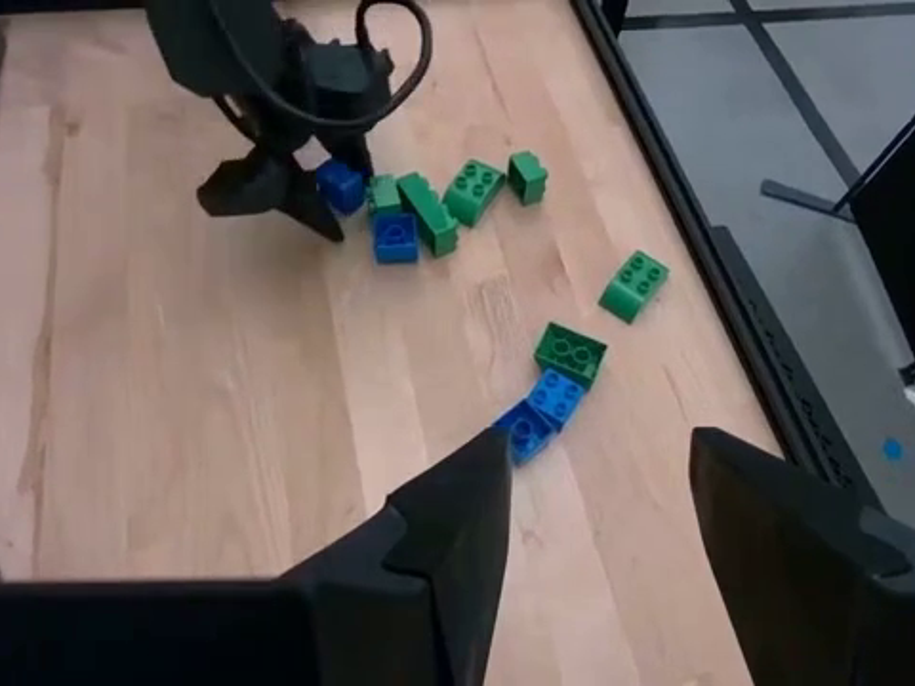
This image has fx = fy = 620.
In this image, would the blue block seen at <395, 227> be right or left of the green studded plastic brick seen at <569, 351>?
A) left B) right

A

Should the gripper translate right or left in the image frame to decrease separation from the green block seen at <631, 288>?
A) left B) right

B

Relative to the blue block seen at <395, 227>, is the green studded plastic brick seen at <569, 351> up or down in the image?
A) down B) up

A

